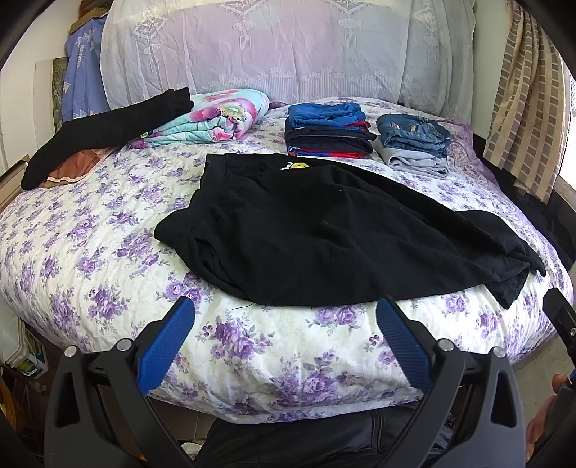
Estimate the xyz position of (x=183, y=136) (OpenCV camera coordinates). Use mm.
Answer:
(-317, -307, 582)

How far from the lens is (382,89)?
2.456ft

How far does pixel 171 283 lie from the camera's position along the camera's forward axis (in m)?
0.212

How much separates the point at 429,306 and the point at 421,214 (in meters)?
0.169

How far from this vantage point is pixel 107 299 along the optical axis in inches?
7.23

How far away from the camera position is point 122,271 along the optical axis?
21.2 cm

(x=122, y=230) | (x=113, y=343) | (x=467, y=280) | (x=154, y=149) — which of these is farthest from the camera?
(x=154, y=149)

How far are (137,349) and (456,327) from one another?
11.60 inches

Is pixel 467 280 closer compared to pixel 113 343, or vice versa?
pixel 113 343

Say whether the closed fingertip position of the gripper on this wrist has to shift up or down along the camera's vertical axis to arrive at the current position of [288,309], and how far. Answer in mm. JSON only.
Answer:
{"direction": "down", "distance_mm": 39}

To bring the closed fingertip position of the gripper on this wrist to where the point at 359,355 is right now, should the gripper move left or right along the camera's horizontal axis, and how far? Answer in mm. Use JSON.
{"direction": "right", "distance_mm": 70}

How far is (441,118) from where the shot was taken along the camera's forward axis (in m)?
0.764

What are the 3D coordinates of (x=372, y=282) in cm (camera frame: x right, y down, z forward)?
(9.1, 4.8, 21.5)

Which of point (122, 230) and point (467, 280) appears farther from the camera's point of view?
point (122, 230)

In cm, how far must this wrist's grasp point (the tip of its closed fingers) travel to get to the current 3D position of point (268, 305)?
9.0

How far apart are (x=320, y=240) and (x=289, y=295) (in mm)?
73

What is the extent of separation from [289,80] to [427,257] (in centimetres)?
92.2

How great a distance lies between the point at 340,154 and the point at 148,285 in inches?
21.48

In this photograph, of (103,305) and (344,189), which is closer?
(103,305)

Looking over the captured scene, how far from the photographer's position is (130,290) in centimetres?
19.6

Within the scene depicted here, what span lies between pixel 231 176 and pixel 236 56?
78.3 cm

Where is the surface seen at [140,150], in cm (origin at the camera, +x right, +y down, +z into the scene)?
(-47.6, -28.2, 57.0)

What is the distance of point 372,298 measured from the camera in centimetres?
21.2

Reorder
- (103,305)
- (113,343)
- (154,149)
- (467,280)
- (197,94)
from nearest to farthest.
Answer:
(113,343)
(103,305)
(467,280)
(154,149)
(197,94)

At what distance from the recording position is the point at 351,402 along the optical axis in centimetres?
18.0

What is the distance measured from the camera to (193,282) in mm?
220

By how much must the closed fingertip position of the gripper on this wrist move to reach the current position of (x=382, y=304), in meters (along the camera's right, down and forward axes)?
(0.051, 0.001, -0.027)
